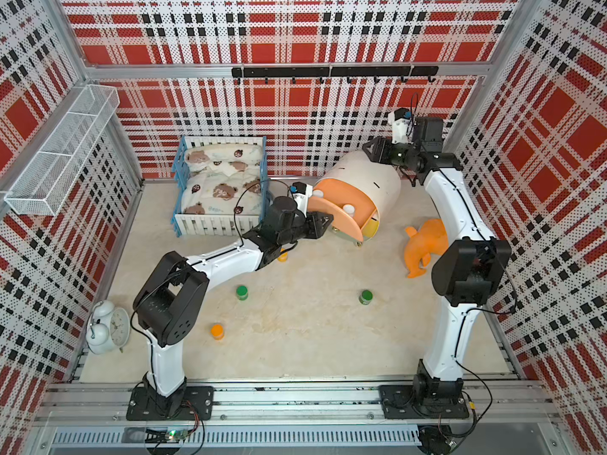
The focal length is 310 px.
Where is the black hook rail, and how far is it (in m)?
(238, 73), 0.897 m
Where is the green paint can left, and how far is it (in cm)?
(241, 292), 90.2 cm
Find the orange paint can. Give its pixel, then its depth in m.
(217, 333), 0.832 m
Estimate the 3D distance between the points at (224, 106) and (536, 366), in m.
1.147
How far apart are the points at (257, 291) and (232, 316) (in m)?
0.099
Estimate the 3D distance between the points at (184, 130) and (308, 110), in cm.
45.0
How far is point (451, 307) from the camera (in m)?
0.580
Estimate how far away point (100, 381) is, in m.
0.792
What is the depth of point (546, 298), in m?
0.758
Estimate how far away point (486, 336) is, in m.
0.857
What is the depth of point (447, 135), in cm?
111.5
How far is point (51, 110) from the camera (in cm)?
80.2
